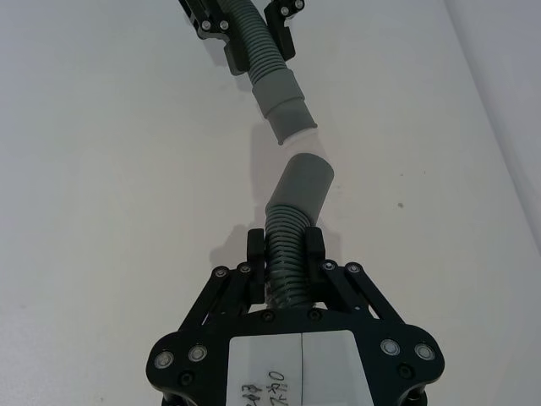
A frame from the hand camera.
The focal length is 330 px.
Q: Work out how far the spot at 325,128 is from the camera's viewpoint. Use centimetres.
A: 25.7
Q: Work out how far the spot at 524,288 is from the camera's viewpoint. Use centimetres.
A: 26.0
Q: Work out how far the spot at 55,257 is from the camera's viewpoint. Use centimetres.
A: 19.4
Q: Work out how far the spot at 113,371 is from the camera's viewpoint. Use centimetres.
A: 18.5
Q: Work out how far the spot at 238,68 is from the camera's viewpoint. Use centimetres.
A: 18.8
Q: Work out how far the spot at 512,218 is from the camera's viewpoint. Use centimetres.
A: 27.5
